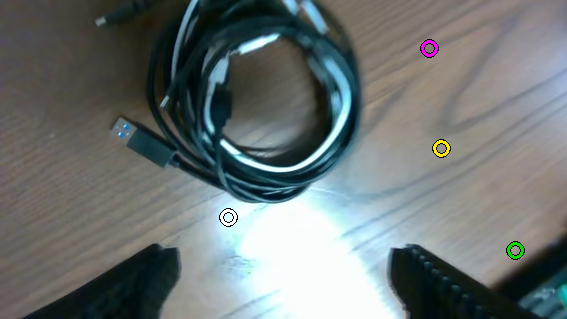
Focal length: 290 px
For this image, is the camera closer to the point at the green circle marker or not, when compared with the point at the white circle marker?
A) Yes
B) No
B
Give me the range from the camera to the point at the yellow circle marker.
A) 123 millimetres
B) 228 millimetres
B
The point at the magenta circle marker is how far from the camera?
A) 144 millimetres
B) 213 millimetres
B
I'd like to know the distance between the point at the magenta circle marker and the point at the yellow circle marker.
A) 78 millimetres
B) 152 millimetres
A
